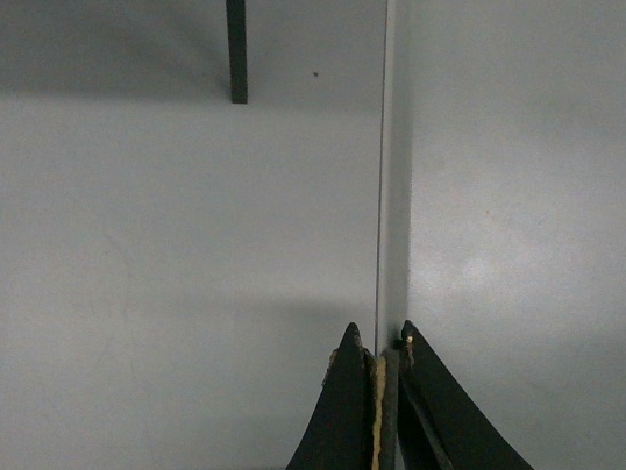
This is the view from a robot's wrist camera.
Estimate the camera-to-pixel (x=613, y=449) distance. I'd estimate 102 mm.
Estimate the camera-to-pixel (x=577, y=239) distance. I'd estimate 111 mm.
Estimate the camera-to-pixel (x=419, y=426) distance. I'd estimate 75 mm.
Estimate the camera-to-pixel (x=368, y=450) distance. I'd estimate 79 mm.
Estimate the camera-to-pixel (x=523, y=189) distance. I'd estimate 113 mm.
